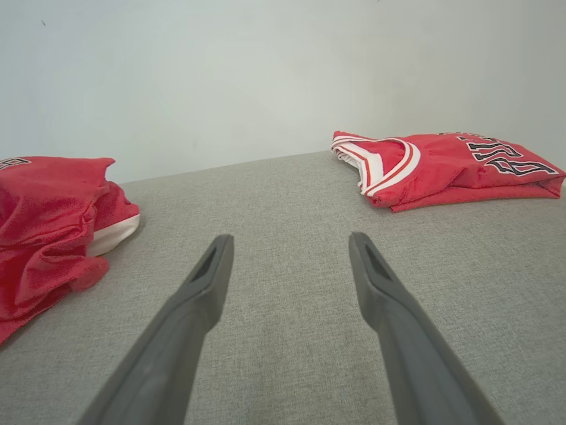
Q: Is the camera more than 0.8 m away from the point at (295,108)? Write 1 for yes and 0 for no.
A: 0
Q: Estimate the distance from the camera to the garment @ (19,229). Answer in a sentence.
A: The garment @ (19,229) sits 0.212 m from the camera.
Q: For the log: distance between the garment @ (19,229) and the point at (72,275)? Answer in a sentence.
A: From the garment @ (19,229) to the point at (72,275) it is 0.047 m.
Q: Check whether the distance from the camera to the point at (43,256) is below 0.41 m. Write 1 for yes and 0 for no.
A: 1
